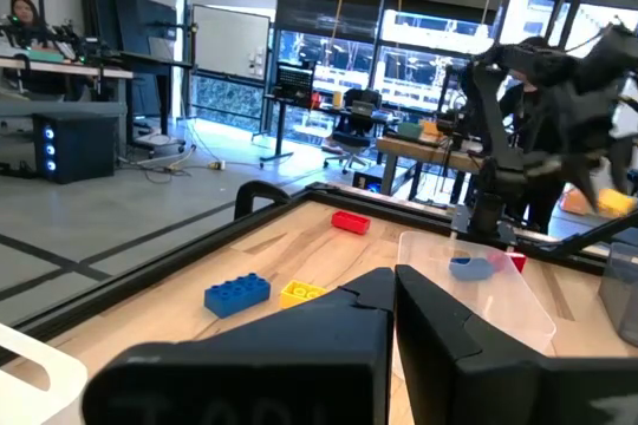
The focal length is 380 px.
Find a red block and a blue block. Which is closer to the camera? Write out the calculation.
Red block: pixel (349, 222), depth: about 69.6 cm
Blue block: pixel (241, 293), depth: about 41.3 cm
Compare the depths: 41.3 < 69.6
Closer: blue block
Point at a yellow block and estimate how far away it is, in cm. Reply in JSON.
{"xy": [299, 291], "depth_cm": 43.5}
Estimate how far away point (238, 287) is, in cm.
42.2
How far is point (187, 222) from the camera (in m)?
2.59
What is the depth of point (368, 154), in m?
3.77
